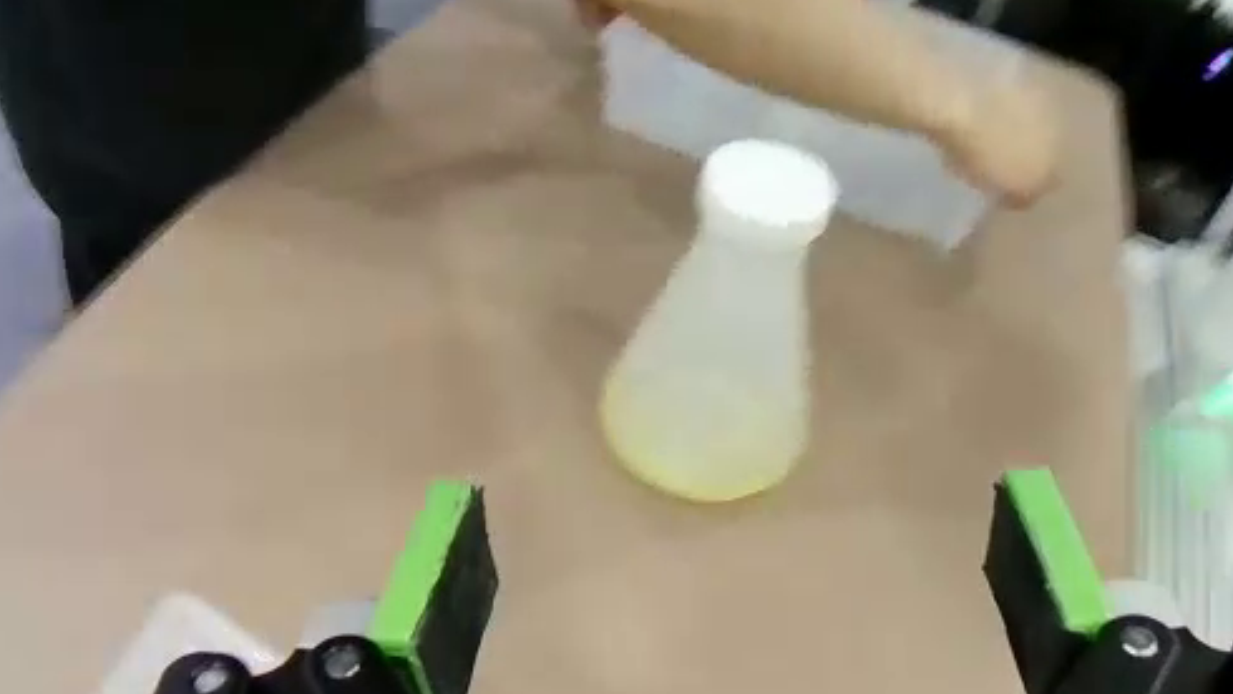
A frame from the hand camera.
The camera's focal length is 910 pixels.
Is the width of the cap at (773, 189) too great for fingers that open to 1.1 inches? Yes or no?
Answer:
yes
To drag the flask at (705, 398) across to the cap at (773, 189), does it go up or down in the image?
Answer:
up
